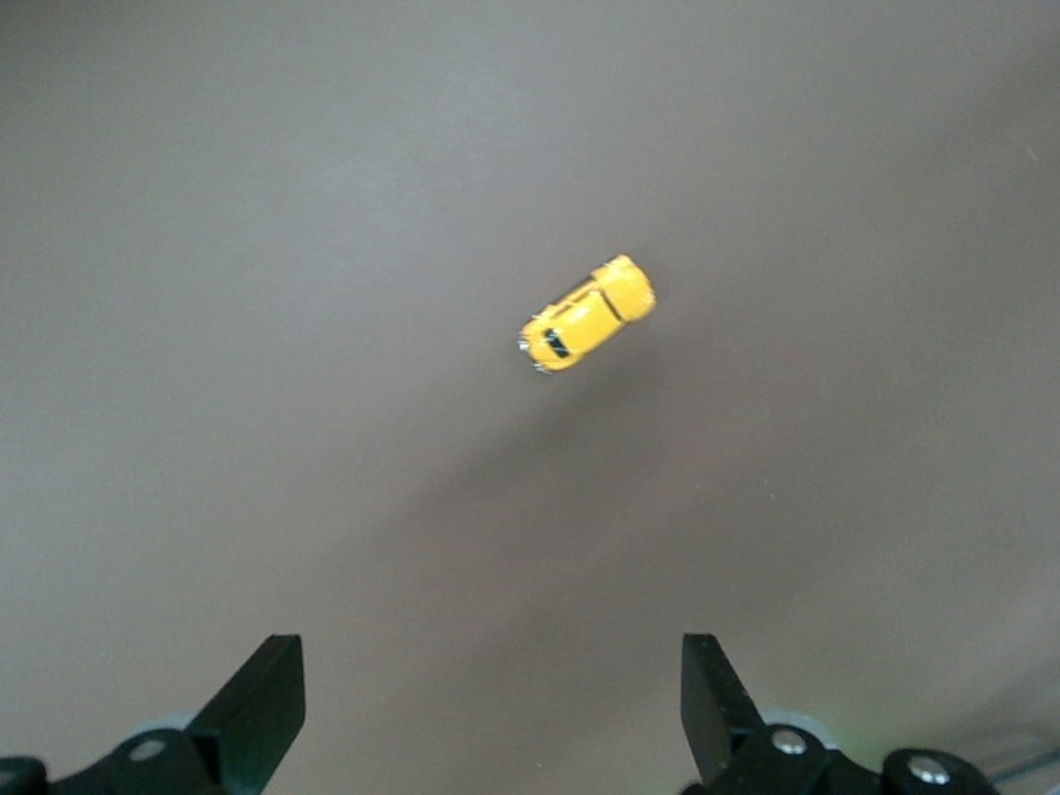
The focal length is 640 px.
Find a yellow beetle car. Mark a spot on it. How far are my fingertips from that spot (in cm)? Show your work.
Where the fingertips would meet: pixel (494, 647), depth ≈ 16.4 cm
Yellow beetle car: pixel (575, 323), depth ≈ 47.8 cm
Ahead = object depth − fingertip depth = 47.8 − 16.4 = 31.4 cm
Right of the fingertips ≈ 4.0 cm
Down from the fingertips ≈ -12.2 cm
Straight-line distance = √(ahead² + right² + down²) = √(31.4² + 4.0² + (-12.2)²) = 33.9 cm
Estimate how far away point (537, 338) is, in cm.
48.7
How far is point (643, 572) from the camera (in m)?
0.56
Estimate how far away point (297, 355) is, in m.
0.49
